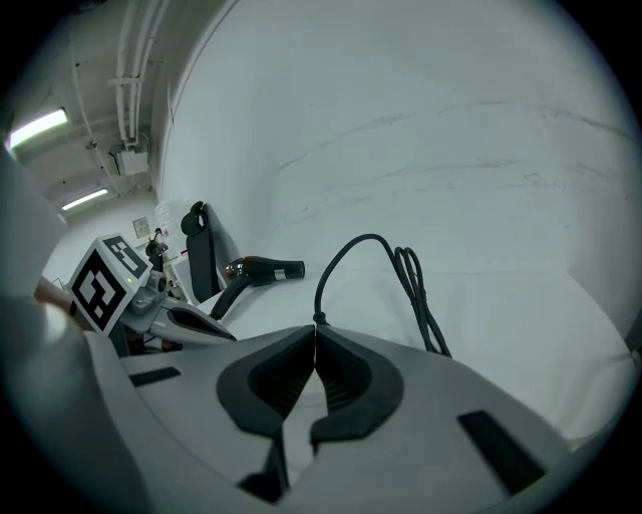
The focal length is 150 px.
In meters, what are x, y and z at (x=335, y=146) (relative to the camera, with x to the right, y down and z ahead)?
(0.032, -0.233, 0.285)

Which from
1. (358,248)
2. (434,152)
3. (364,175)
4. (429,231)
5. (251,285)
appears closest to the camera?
(434,152)

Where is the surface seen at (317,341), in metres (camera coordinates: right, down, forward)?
(-0.002, 0.063, 0.100)

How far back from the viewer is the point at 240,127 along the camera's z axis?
39.7 cm

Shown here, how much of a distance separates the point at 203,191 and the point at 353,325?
3.354ft

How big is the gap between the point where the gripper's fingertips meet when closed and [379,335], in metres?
0.131

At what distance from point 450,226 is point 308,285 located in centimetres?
32.8

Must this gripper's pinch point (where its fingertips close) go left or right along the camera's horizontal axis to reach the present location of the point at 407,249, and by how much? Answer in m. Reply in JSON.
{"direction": "right", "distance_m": 0.117}

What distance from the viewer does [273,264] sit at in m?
0.389

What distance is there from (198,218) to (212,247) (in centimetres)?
29.7

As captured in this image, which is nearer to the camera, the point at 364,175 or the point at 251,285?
the point at 364,175

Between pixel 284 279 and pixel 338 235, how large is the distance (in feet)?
0.597

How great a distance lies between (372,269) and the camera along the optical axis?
349 mm

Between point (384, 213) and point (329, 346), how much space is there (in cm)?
27.7

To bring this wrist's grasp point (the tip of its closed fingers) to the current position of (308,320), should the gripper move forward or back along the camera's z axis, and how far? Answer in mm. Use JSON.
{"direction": "forward", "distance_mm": 142}

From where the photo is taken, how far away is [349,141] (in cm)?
26.6

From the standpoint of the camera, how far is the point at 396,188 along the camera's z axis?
0.849ft

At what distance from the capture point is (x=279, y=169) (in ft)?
1.266

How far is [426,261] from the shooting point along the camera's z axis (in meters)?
0.275

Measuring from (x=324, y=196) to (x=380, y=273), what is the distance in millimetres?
224

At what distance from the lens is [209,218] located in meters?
0.792

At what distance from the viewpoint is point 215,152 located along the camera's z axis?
1.729 feet

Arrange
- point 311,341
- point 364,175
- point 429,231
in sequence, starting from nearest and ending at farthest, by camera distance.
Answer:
point 311,341 < point 429,231 < point 364,175

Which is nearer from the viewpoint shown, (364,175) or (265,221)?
(364,175)

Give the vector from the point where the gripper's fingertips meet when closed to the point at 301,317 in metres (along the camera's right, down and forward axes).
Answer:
(-0.028, 0.062, 0.154)

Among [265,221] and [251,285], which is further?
[265,221]

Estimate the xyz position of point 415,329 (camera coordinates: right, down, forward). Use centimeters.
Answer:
(12.8, 10.2, 17.3)
